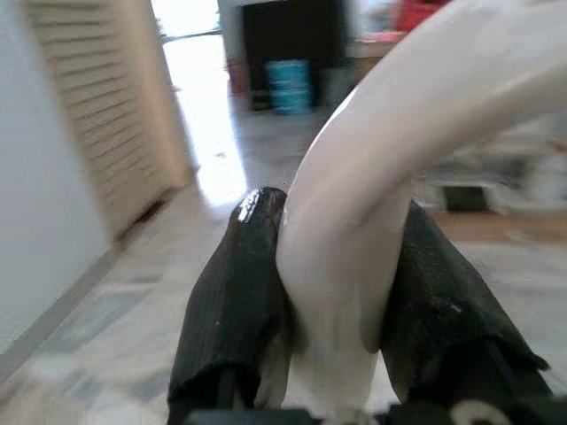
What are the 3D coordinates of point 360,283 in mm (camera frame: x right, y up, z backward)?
(12, -12, -59)

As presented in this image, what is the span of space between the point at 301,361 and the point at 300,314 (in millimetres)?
16

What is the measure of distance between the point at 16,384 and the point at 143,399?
37.9 cm

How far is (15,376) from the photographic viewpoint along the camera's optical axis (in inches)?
39.67

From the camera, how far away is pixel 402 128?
0.065 m

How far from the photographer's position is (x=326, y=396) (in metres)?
0.081

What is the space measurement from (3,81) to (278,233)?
4.135 feet

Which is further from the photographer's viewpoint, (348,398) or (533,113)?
(348,398)

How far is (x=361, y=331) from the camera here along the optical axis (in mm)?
67

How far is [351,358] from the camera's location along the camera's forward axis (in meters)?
0.072

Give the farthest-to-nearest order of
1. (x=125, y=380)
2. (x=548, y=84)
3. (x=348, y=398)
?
(x=125, y=380) > (x=348, y=398) > (x=548, y=84)

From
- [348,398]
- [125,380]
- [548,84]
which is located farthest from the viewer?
[125,380]

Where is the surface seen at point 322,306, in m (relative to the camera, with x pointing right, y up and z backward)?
(0.006, -0.017, -0.062)

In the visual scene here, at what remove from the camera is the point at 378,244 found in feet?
0.184

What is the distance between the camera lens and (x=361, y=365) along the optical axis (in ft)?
0.248

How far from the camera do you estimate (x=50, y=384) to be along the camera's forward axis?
975 millimetres

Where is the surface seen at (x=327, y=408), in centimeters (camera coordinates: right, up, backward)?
(1.0, -4.7, -8.4)

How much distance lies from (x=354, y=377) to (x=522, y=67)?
0.219 ft

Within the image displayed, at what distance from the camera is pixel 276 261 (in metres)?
0.063

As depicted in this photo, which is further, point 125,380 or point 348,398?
point 125,380

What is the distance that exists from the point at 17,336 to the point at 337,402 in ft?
4.159

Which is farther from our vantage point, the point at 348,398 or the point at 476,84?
the point at 348,398
